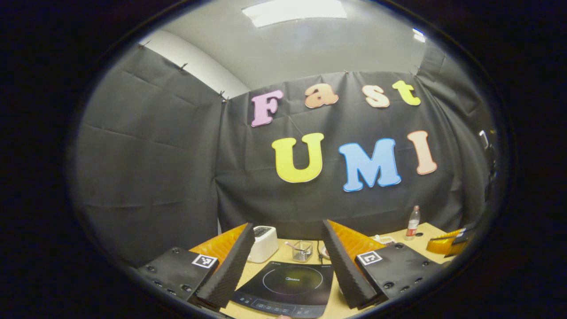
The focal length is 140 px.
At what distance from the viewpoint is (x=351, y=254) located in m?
0.072

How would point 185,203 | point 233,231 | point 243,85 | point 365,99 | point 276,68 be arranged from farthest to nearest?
point 243,85 → point 276,68 → point 365,99 → point 185,203 → point 233,231

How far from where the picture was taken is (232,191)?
100.2 cm

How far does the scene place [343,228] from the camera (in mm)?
119

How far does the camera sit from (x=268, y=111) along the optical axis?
1.091m

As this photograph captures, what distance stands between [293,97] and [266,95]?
0.274 m

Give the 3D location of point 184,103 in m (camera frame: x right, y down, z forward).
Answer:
(-0.788, -0.524, 0.834)

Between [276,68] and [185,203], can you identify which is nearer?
[185,203]

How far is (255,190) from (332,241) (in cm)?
90.0

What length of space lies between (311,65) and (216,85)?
1.736 metres

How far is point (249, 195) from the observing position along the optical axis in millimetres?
963

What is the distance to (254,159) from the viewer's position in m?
1.012

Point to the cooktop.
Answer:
[288,285]

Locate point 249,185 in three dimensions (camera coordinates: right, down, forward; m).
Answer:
(-0.242, 0.195, 0.977)

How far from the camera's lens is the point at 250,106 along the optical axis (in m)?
1.171

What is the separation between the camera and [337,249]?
8.5cm

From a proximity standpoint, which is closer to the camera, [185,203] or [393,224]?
[393,224]

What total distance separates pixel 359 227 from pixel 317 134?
724 mm
